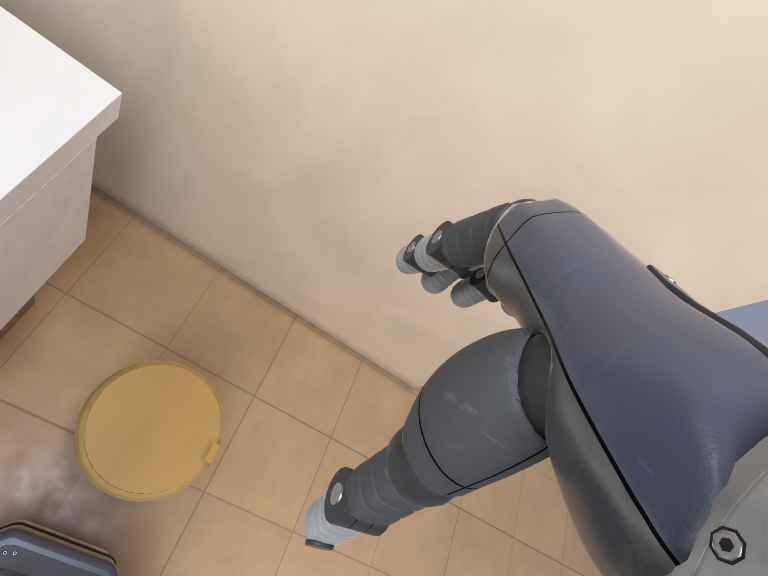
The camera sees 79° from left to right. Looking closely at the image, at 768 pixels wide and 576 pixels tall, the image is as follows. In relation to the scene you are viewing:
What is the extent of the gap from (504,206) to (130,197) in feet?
4.919

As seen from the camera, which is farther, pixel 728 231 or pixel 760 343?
pixel 728 231

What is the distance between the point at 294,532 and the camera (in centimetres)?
140.8

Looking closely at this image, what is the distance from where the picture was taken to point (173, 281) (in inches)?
57.00

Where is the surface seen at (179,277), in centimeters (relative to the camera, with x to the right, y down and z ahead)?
(-64.3, -3.3, 146.2)

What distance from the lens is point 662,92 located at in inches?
26.67

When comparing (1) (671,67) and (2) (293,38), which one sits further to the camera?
(2) (293,38)

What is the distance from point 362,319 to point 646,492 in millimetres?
1458

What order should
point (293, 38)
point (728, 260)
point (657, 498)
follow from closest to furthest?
1. point (657, 498)
2. point (293, 38)
3. point (728, 260)

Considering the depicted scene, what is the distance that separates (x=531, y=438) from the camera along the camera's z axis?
0.095m

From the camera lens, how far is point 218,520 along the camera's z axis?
1.307 m

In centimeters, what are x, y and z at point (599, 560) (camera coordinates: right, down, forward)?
(3.5, 4.5, 7.6)

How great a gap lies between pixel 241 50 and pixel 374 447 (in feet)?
4.254

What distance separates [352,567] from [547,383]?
163.3cm

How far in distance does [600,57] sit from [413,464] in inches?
28.88

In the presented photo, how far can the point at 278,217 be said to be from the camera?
122.7 cm

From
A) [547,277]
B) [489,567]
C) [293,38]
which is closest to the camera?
[547,277]

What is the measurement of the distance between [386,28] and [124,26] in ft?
1.778

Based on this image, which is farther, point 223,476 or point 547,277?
point 223,476

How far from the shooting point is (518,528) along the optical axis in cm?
188.5

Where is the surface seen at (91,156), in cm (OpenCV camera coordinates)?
(-45.1, -20.3, 71.6)

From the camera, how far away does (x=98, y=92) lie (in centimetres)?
65.0

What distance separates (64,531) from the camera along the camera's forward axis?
1.121m
